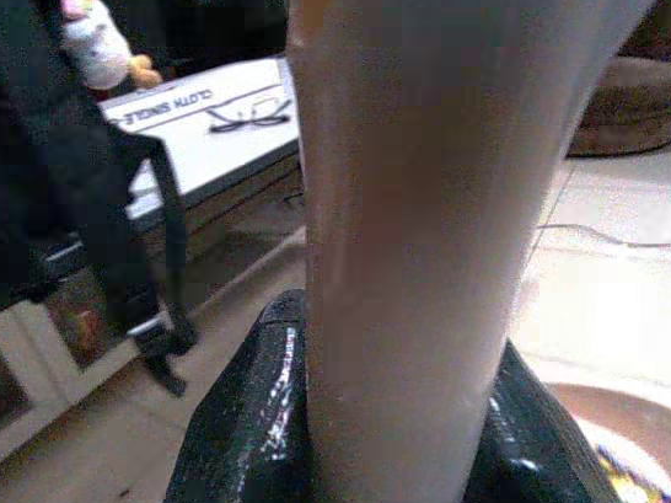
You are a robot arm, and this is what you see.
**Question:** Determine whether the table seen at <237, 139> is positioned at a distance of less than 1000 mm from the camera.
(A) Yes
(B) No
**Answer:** A

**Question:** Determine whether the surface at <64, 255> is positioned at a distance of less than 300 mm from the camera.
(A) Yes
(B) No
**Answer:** B

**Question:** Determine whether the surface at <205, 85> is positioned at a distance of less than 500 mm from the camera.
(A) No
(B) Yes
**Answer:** A

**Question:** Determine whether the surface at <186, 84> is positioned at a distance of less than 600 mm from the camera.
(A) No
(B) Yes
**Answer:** A

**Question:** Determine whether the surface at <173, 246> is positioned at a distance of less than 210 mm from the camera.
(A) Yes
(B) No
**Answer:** B

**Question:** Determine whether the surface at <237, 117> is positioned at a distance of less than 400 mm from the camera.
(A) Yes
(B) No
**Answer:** B

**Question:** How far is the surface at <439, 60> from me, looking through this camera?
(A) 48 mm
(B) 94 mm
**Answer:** A

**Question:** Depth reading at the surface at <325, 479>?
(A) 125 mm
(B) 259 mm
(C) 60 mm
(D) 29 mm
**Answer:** C

